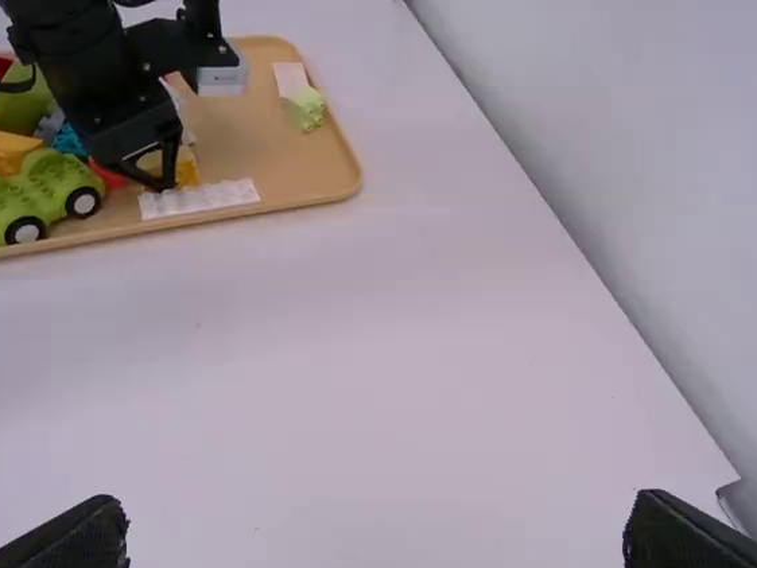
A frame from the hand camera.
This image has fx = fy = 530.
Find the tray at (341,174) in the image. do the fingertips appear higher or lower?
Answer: Lower
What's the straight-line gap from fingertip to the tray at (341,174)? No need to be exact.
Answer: Roughly 44 cm
